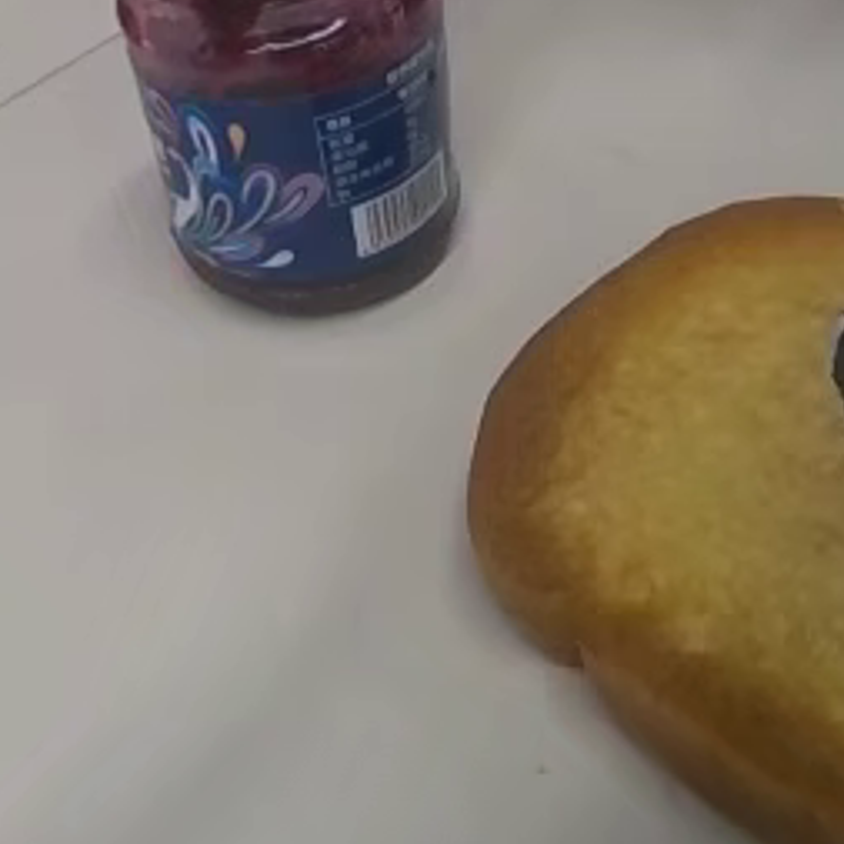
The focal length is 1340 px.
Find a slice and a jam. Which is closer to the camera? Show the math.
Slice: pixel (672, 522), depth ≈ 18.5 cm
Jam: pixel (288, 48), depth ≈ 21.5 cm
Depths: 18.5 < 21.5
Answer: slice
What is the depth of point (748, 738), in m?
0.161
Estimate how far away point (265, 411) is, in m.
0.240
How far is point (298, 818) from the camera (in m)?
0.181
